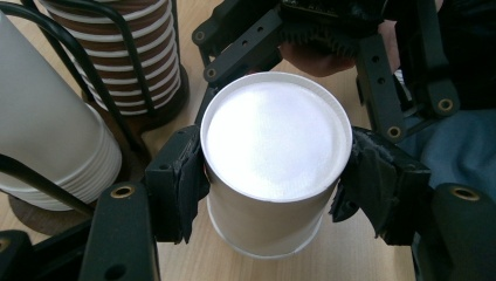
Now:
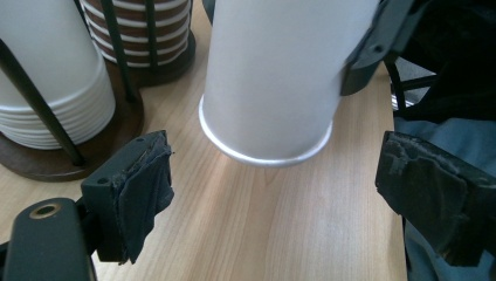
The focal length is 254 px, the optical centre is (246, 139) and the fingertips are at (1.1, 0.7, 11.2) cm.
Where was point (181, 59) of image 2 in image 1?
[177, 96]
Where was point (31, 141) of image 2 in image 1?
[54, 206]
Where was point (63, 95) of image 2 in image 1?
[73, 170]
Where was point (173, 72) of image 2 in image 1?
[170, 111]
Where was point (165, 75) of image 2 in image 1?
[163, 116]
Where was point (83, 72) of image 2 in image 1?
[87, 144]
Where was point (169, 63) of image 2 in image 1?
[165, 104]
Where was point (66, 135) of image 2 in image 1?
[78, 199]
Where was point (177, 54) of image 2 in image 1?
[171, 94]
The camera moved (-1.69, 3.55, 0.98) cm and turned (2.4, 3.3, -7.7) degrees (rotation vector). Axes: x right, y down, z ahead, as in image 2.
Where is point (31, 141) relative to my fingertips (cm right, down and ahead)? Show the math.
Same point in image 1: (54, 206)
Lens distortion: small
Without the rotation = (54, 206) rotated by (-2.4, -3.3, 7.7) degrees = (19, 192)
Shift in y = 192 - 141 = 51 px
Pixels from centre = 192 - 139 = 53 px
Depth = (focal length * move down - pixels from centre * move ahead) / shift = (254 * 3.55 - 53 * 0.98) / 51 = (901.7 - 51.94) / 51 = 849.76 / 51 = 16.7 cm
Right of the camera: about -14.3 cm
Down from the camera: about 0.1 cm
From the fingertips = (right, down, depth) - fingertips = (-14.3, 0.1, 16.7) - (1.1, 0.7, 11.2) = (-15.4, -0.6, 5.5) cm
Would the fingertips close on that exact spot? no
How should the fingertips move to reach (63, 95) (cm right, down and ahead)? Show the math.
Same point in image 1: (73, 170)
Lens distortion: small
Without the rotation = (73, 170) rotated by (-2.4, -3.3, 7.7) degrees = (46, 157)
Shift in y = 157 - 95 = 62 px
Pixels from centre = 157 - 139 = 18 px
Depth = (focal length * move down - pixels from centre * move ahead) / shift = (254 * 3.55 - 18 * 0.98) / 62 = (901.7 - 17.64) / 62 = 884.06 / 62 = 14.3 cm
Right of the camera = (x - centre x) * depth / focal length = (63 - 246) * 14.3 / 254 = -10.3 cm
Down from the camera = (y - centre y) * depth / focal length = (95 - 139) * 14.3 / 254 = -2.5 cm
From the fingertips = (right, down, depth) - fingertips = (-10.3, -2.5, 14.3) - (1.1, 0.7, 11.2) = (-11.4, -3.2, 3.1) cm
Would the fingertips close on that exact spot? no
